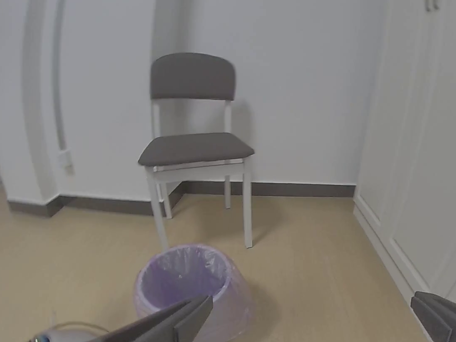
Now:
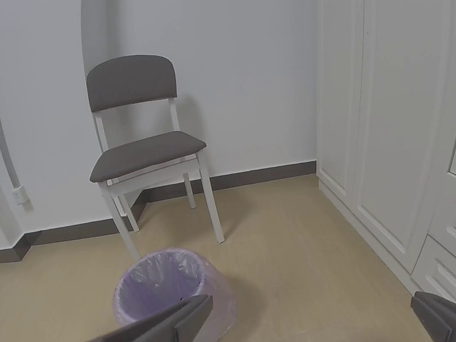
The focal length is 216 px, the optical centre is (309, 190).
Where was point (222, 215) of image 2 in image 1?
[254, 221]
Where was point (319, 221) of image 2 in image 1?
[347, 246]
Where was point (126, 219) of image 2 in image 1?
[162, 204]
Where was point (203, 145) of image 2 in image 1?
[251, 151]
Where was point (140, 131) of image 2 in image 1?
[193, 126]
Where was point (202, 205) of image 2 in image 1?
[237, 207]
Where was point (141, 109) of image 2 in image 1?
[197, 105]
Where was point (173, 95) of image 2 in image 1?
[230, 98]
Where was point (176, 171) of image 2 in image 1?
[219, 171]
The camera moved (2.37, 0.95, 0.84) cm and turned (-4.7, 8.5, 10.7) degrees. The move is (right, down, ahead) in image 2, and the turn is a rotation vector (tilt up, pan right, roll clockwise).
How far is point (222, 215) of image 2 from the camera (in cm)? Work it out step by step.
In image 1: (254, 221)
Lens distortion: small
With the camera's turn undone = (254, 221) rotated by (4.7, -8.5, -10.7) degrees = (225, 217)
Shift in x = 225 − 222 = 3 px, too small to triangulate
Estimated depth ≈ 105.6 cm
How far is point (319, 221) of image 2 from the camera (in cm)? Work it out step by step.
In image 1: (347, 246)
Lens distortion: small
With the camera's turn undone = (347, 246) rotated by (4.7, -8.5, -10.7) degrees = (322, 222)
Shift in x = 322 − 319 = 3 px, too small to triangulate
Estimated depth ≈ 102.9 cm
